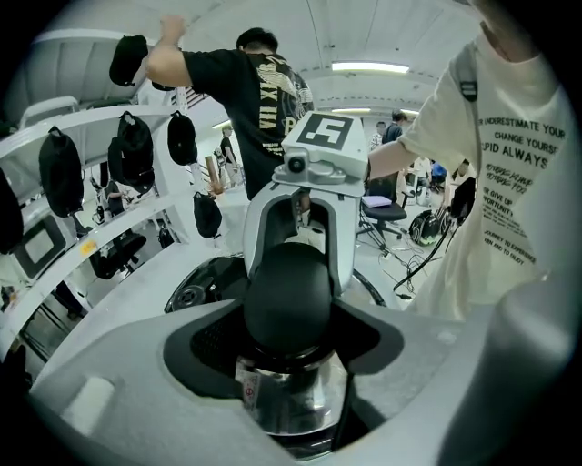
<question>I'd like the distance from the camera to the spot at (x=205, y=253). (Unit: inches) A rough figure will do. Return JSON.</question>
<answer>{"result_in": 32}</answer>
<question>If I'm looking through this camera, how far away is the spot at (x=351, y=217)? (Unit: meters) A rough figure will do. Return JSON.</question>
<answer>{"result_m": 0.12}</answer>
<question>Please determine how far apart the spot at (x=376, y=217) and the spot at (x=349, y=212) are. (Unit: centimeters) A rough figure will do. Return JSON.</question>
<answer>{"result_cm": 163}</answer>
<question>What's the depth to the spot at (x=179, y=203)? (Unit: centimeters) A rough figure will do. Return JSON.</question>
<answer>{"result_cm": 90}</answer>
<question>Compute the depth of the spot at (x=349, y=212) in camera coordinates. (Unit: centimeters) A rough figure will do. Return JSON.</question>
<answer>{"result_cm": 12}</answer>
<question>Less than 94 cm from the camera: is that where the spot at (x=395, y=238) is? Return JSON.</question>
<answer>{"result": false}</answer>
